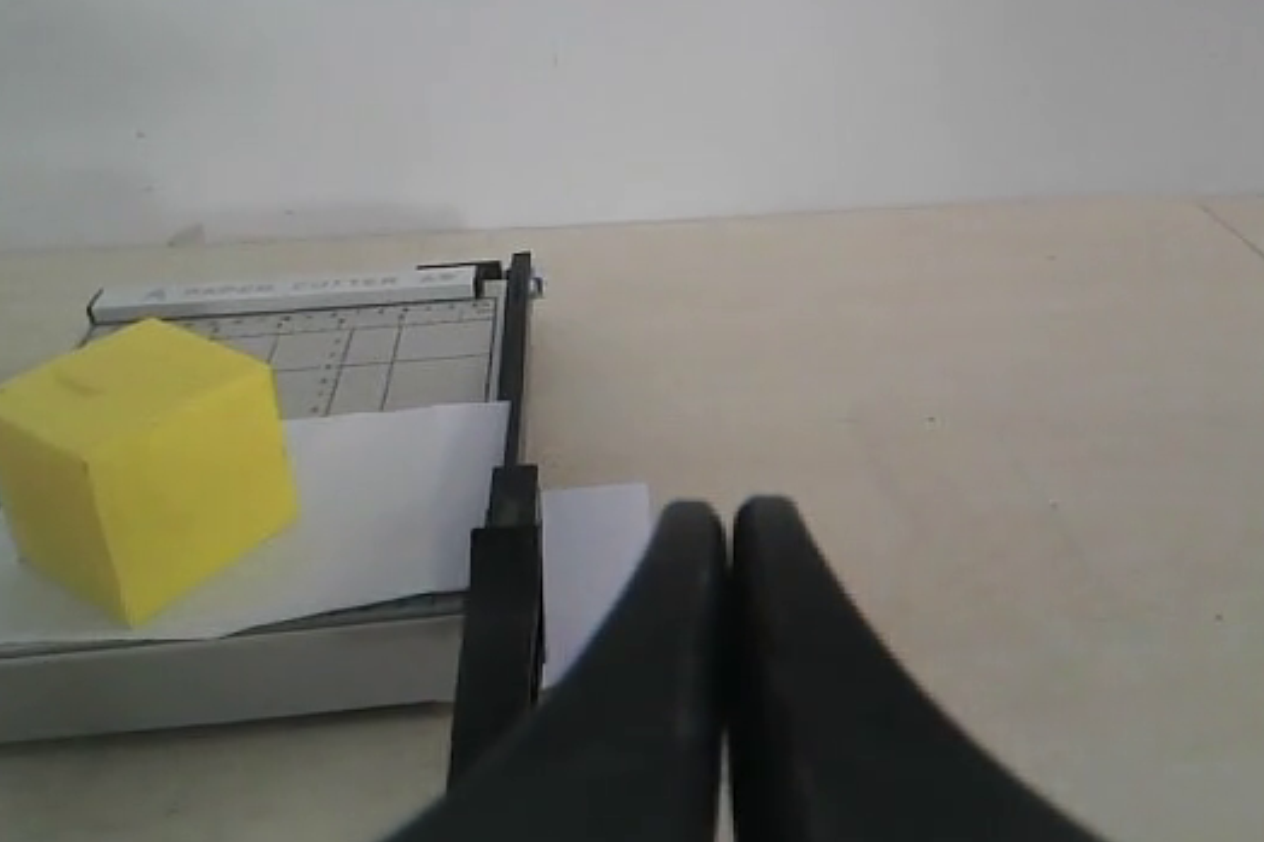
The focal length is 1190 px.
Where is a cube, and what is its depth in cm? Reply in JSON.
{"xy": [141, 459], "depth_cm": 34.5}
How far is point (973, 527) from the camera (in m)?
0.452
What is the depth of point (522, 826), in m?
0.065
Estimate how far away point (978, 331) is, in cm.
58.2
